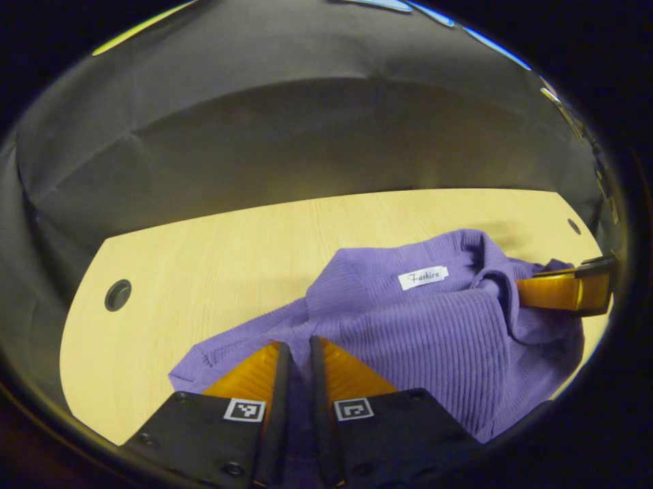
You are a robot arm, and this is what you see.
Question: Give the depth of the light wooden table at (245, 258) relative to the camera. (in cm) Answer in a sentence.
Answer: Seen from the camera, the light wooden table at (245, 258) lies at a depth of 24.7cm.

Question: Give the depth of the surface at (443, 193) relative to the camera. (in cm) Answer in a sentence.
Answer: Seen from the camera, the surface at (443, 193) lies at a depth of 32.2cm.

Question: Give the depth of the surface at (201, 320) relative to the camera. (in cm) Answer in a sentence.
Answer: Seen from the camera, the surface at (201, 320) lies at a depth of 18.6cm.

